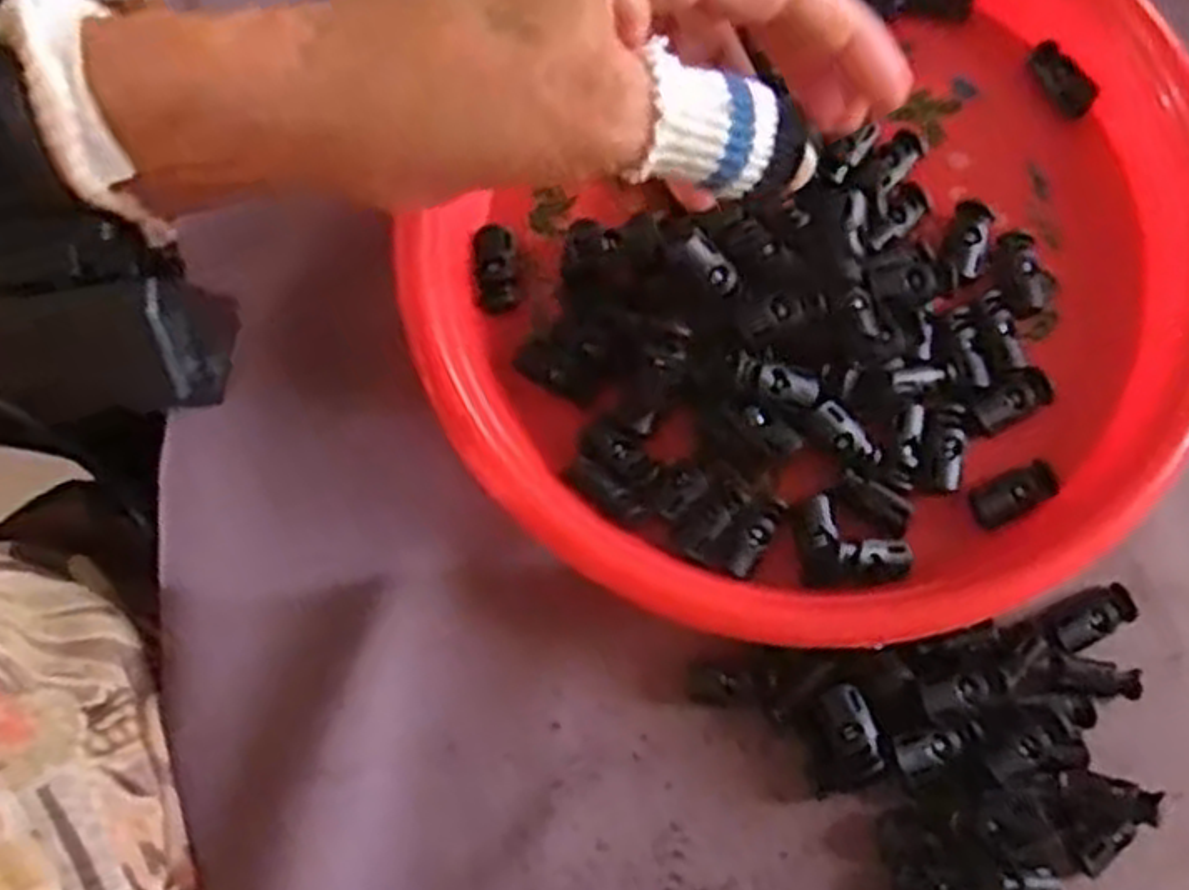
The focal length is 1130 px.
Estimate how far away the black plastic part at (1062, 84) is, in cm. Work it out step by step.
Edges: (1034, 47), (1089, 112)
Real span ≈ 2.9 cm
Span in pixels = √((1089 − 1034)² + (112 − 47)²) = 85 px
Distance = focal length × real span ÷ span in pixels = 1130 × 2.9 ÷ 85 = 38.6 cm
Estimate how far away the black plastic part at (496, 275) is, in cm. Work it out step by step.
Edges: (492, 223), (501, 315)
Real span ≈ 3.0 cm
Span in pixels = √((501 − 492)² + (315 − 223)²) = 92 px
Distance = focal length × real span ÷ span in pixels = 1130 × 3.0 ÷ 92 = 36.8 cm
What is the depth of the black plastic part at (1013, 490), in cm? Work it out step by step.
Edges: (971, 515), (1056, 472)
Real span ≈ 3.0 cm
Span in pixels = √((1056 − 971)² + (515 − 472)²) = 95 px
Distance = focal length × real span ÷ span in pixels = 1130 × 3.0 ÷ 95 = 35.7 cm
